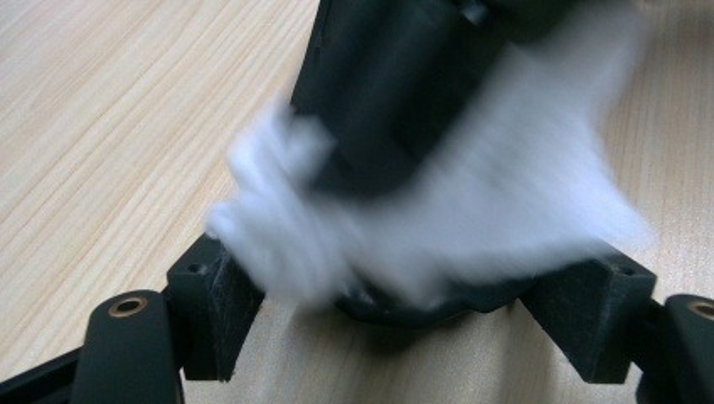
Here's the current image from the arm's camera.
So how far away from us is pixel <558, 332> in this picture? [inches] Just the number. 3.0
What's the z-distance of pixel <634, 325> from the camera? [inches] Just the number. 2.5
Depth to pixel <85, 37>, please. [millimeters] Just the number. 227
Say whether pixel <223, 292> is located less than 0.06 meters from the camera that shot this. no
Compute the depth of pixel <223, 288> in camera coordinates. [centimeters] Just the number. 7.1
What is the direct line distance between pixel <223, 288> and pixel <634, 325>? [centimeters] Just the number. 7.5
